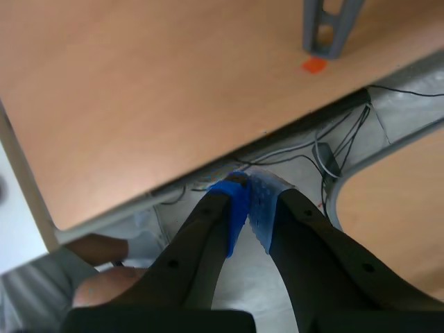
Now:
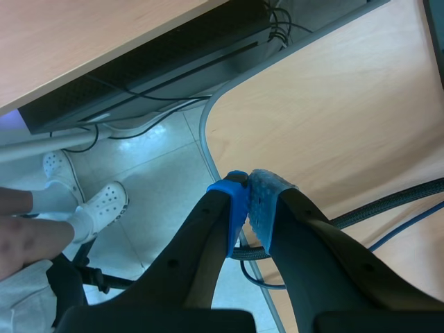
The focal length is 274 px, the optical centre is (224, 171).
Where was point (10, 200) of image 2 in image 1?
[113, 247]
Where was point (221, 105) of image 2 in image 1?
[351, 184]
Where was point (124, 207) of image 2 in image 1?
hidden
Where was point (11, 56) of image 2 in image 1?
[171, 146]
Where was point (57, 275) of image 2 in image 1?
hidden
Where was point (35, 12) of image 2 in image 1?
[194, 114]
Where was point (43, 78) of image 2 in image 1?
[193, 162]
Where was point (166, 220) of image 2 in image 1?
[243, 271]
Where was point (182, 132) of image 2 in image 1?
hidden
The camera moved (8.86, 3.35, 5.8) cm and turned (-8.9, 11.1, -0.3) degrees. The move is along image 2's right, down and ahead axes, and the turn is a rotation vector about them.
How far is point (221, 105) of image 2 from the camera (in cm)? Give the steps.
Match in image 1: (351, 184)
Lens distortion: small
Without the rotation = (351, 184) rotated by (8.9, -11.1, 0.3) degrees = (292, 142)
Shift in x = 292 - 221 = 71 px
Pixels from centre = 292 - 224 = 68 px
Depth = (focal length × move right - pixels from centre × move ahead) / shift = (274 × 8.86 - 68 × 5.8) / 71 = (2427.64 - 394.4) / 71 = 2033.24 / 71 = 28.6 cm
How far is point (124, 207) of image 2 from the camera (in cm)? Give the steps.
Match in image 1: hidden, so can't triangulate
Depth ≈ 106.9 cm
